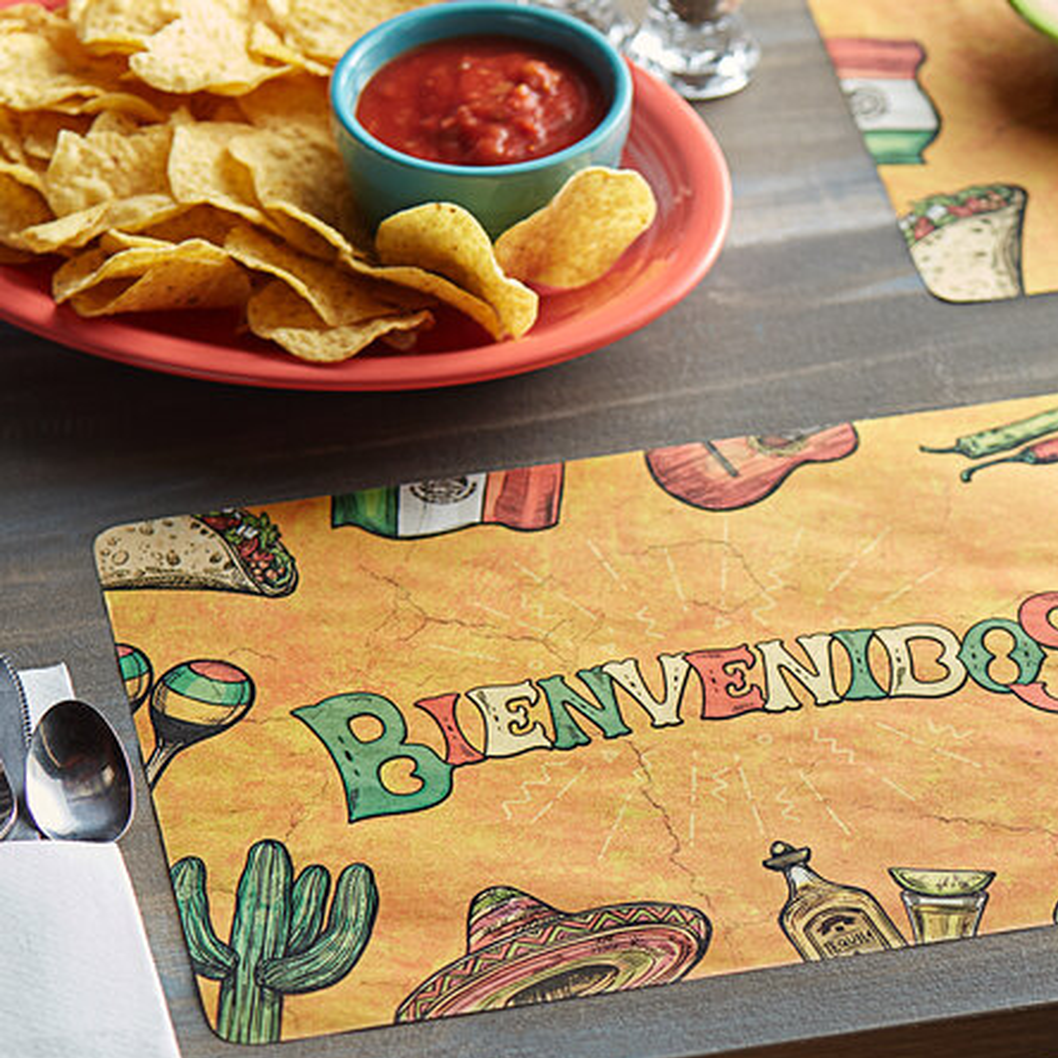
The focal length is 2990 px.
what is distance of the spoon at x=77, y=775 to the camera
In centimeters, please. About 99.7 centimeters.
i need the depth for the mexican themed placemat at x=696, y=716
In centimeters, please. About 102.4 centimeters.
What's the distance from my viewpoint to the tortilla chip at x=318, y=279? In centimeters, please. About 110.3 centimeters.
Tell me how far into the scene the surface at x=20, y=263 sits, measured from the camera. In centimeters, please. About 112.1 centimeters.
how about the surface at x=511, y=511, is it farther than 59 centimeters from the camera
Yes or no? Yes.
